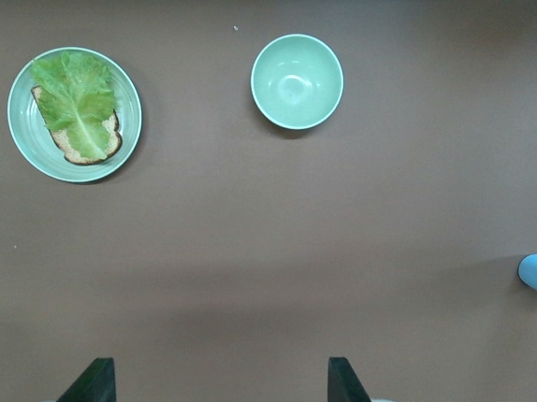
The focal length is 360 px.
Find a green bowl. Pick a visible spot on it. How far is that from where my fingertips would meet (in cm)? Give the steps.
Where the fingertips would meet: at (222, 365), depth ≈ 16.4 cm
Green bowl: at (297, 78), depth ≈ 55.8 cm
Forward = object depth − fingertip depth = 55.8 − 16.4 = 39.4 cm
Right of the fingertips ≈ 9.0 cm
Down from the fingertips ≈ -29.3 cm
Distance = √(forward² + right² + down²) = √(39.4² + 9.0² + (-29.3)²) = 49.9 cm
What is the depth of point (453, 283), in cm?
61.5
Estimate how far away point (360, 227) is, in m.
0.600
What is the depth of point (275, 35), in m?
0.565
